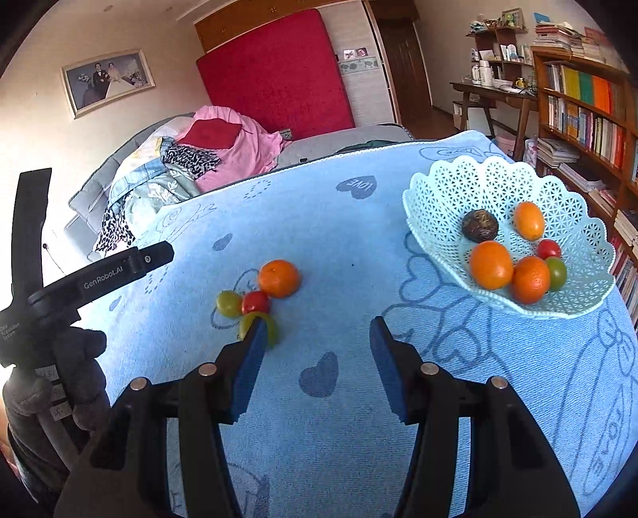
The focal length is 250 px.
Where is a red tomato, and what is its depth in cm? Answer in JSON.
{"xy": [255, 301], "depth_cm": 21.7}
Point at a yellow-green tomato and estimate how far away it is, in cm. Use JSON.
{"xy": [229, 301], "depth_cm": 22.5}
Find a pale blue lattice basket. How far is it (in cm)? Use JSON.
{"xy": [437, 200], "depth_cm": 22.5}
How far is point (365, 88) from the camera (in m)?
2.541
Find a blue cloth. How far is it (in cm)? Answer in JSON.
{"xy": [319, 445], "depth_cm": 13.1}
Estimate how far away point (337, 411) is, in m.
0.146
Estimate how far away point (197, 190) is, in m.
1.047
